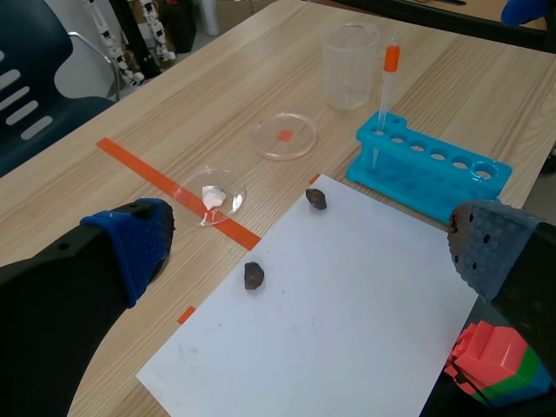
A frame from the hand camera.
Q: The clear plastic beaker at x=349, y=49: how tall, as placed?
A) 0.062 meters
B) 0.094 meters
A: B
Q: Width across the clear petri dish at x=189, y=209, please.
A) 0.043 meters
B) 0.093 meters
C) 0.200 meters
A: B
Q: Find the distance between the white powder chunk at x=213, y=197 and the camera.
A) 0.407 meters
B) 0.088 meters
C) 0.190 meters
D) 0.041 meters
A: A
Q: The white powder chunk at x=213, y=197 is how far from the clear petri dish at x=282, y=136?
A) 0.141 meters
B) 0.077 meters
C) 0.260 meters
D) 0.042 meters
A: A
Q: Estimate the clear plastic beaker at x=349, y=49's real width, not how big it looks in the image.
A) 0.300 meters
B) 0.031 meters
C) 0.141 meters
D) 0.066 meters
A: D
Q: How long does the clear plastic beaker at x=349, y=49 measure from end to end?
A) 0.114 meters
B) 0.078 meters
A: A
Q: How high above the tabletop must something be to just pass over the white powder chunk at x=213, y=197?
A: 0.016 meters.
